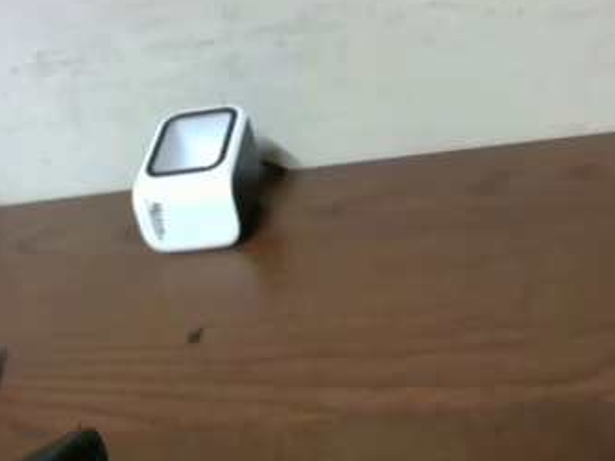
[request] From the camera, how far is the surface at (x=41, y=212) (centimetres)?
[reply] Maybe 69.5 cm.
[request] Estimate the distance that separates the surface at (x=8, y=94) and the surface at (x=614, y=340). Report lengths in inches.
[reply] About 24.7 in apart.
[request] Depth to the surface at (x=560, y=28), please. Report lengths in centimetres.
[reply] Roughly 51.9 cm.
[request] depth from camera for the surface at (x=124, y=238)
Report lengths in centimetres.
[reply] That's 59.0 cm.
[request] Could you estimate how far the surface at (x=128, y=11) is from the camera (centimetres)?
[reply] Approximately 60.1 cm.
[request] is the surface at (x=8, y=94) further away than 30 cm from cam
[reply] yes
